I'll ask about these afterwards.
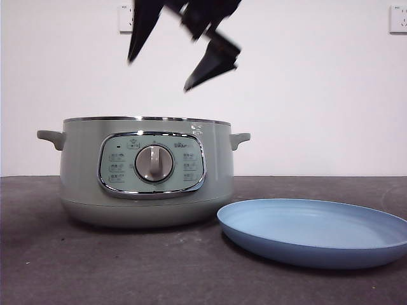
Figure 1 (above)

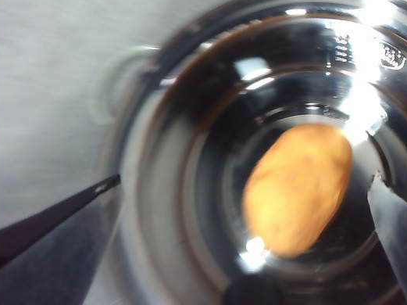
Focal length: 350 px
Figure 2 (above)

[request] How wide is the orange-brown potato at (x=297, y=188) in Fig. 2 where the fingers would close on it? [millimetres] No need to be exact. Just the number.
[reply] 58
